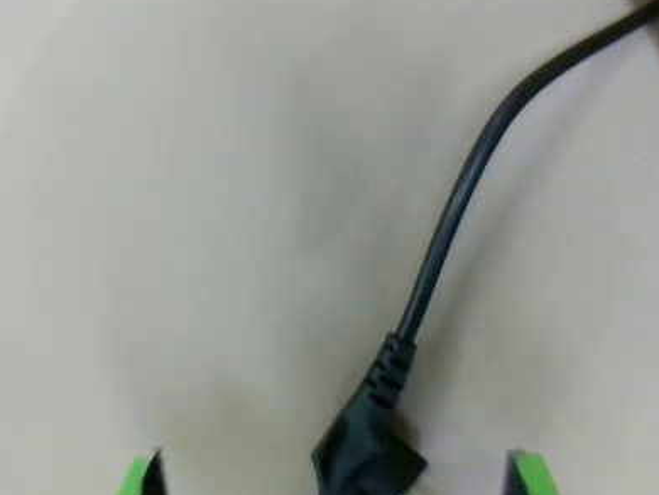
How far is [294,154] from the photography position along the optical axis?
0.21 meters

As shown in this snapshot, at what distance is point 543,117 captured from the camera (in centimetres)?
20.7

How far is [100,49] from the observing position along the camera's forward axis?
221 mm

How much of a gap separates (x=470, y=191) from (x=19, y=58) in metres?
0.19

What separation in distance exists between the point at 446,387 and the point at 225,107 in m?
0.13

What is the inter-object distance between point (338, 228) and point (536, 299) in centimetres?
7.5

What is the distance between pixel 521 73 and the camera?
0.21 m

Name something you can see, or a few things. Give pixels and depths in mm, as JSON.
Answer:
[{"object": "plug", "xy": [369, 484], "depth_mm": 187}]

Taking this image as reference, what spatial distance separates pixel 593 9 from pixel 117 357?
8.82 inches

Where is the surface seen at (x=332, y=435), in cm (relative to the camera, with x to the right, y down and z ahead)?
(0.1, 6.2, 19.6)

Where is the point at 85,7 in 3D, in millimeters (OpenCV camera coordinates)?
(-98, -99, 222)

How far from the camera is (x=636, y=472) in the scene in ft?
0.68

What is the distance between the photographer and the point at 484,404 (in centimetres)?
21.1

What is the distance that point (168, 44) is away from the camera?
8.61 inches

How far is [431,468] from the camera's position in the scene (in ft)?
0.70

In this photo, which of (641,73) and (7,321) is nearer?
(641,73)

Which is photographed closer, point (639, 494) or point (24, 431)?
point (639, 494)
